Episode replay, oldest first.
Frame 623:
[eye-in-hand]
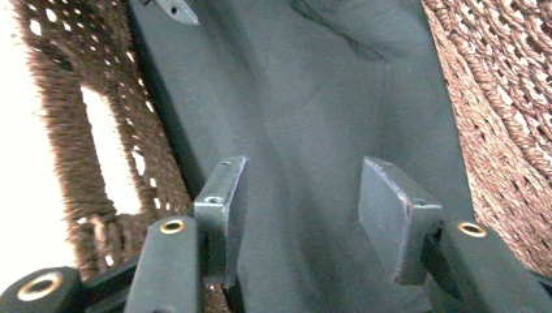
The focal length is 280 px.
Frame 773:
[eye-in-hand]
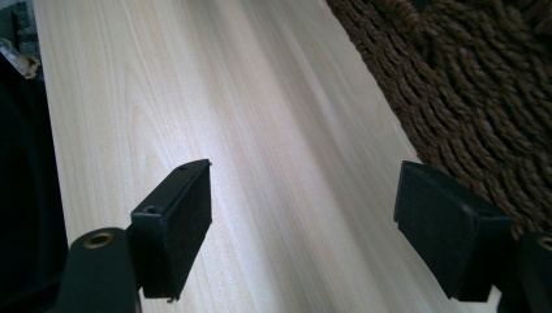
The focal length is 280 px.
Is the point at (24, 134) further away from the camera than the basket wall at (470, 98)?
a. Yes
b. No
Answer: a
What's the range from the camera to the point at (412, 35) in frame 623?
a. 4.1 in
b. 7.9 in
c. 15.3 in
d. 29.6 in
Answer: b
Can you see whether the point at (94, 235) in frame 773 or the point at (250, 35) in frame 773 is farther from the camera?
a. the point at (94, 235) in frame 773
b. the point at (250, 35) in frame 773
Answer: b
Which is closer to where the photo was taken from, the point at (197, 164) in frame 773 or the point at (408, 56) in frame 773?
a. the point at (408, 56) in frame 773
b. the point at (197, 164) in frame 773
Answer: b
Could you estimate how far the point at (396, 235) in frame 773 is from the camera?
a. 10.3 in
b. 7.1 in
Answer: b
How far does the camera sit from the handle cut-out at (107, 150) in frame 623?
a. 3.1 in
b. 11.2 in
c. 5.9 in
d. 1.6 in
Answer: c
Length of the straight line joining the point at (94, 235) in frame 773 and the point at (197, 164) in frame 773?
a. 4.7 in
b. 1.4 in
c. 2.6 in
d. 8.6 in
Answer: b
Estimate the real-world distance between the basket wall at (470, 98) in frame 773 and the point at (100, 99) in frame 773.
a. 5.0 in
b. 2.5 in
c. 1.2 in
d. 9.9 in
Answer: d
